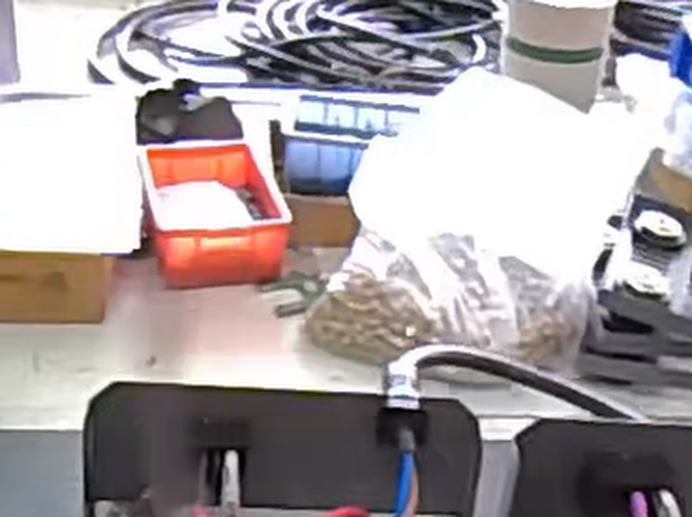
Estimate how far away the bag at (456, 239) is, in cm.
80.8
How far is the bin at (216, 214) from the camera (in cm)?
94.8
